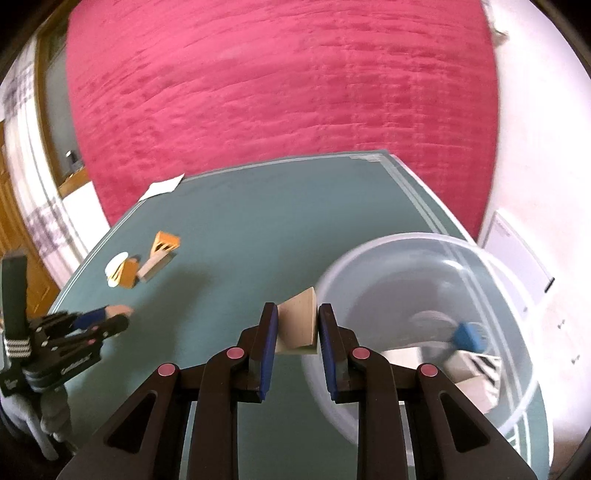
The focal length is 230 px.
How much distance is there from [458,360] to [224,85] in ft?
2.526

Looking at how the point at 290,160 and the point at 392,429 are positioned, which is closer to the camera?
the point at 392,429

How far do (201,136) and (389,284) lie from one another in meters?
0.687

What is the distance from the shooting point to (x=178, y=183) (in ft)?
2.030

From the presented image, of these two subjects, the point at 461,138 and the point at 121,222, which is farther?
the point at 461,138

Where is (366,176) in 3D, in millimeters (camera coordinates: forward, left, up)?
(450, -149, 156)

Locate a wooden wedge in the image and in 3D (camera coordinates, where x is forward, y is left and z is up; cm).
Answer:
(300, 325), at (10.7, -0.2, -3.7)

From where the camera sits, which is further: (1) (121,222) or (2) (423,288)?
(1) (121,222)

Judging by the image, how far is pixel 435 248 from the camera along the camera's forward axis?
22.5 cm

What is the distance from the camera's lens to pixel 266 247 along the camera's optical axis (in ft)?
1.016

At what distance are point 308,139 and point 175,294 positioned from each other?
1.851 ft

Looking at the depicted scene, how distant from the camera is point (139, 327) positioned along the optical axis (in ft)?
0.723

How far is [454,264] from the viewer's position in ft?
0.717

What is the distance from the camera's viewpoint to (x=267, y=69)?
49.0cm

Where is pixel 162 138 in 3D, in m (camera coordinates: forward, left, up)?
(0.611, 0.455, 0.379)

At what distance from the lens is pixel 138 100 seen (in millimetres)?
519

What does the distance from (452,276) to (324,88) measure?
23.13 inches

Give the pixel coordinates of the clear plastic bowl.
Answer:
[517,368]

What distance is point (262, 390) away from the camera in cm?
6.5
